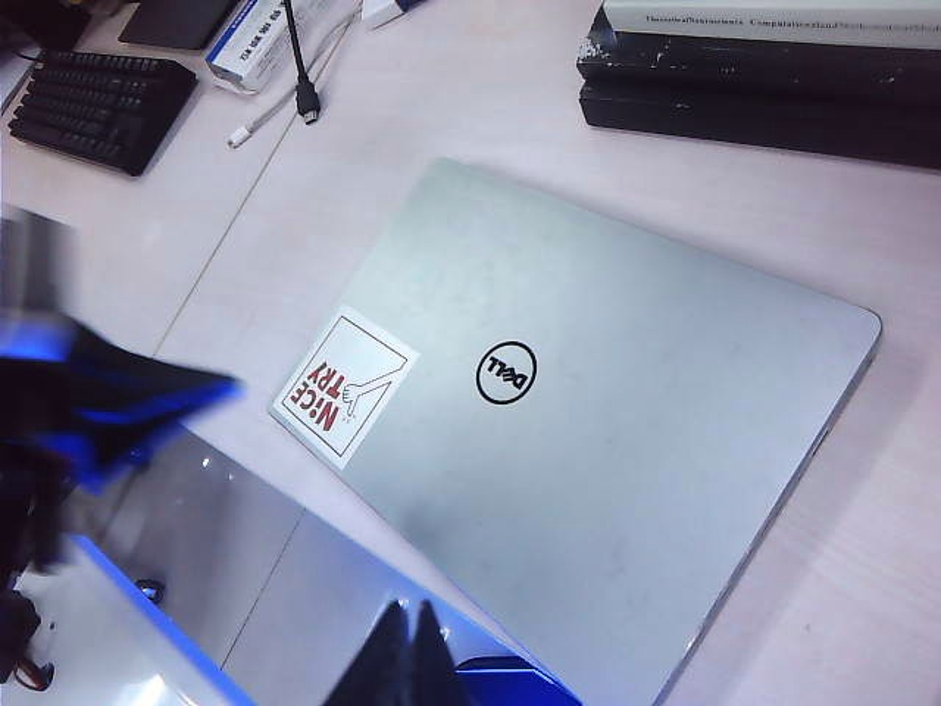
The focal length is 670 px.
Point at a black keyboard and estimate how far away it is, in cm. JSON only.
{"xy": [106, 109], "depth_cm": 78.1}
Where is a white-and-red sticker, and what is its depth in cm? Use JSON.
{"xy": [355, 368], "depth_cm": 46.2}
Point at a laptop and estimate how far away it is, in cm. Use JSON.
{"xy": [582, 405], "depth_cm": 37.3}
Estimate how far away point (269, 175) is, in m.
0.632
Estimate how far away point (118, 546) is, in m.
1.735
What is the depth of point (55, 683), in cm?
51.4
